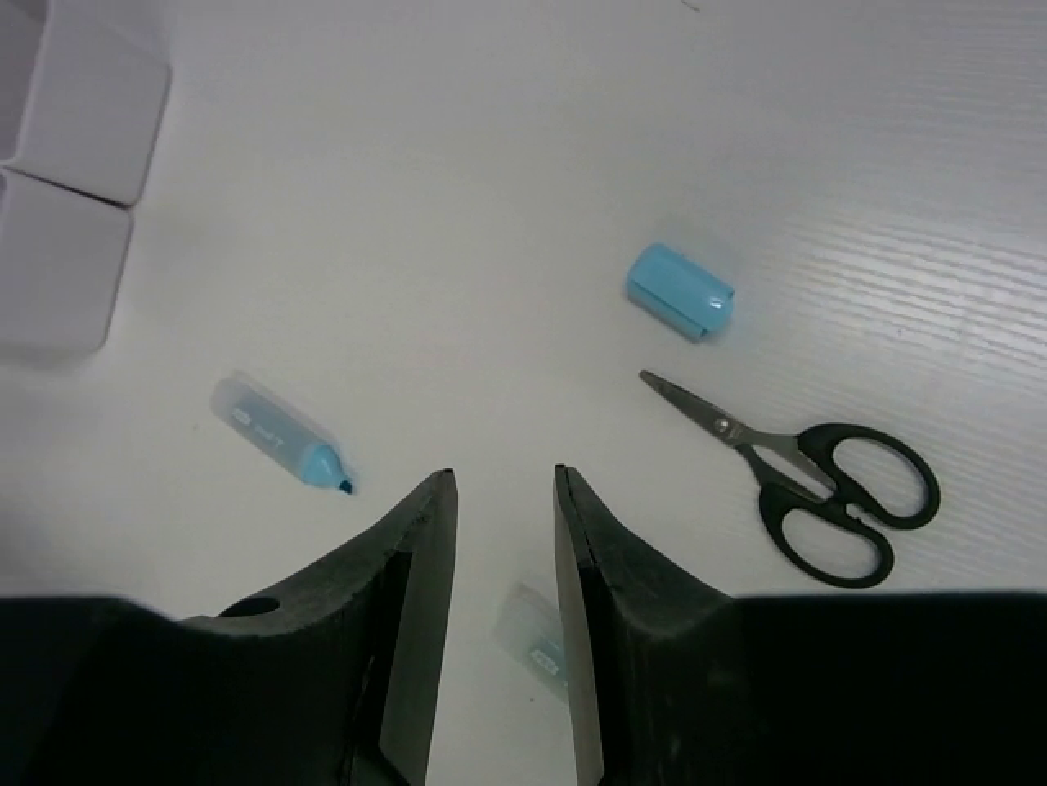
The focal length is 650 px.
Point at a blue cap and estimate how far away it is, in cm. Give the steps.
Position in the image: (666, 285)
Edges: (636, 263), (725, 322)
Span in pixels = sqrt((725 - 636)**2 + (322 - 263)**2) = 107 px
True span ~ 4.2 cm
Depth = focal length * true span / span in pixels = 650 * 4.2 / 107 = 25.5 cm
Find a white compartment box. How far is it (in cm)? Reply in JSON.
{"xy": [82, 90], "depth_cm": 35.4}
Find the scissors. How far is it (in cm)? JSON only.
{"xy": [808, 451], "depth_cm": 24.2}
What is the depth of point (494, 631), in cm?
29.4
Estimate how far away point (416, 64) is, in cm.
32.5
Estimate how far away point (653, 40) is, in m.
0.277
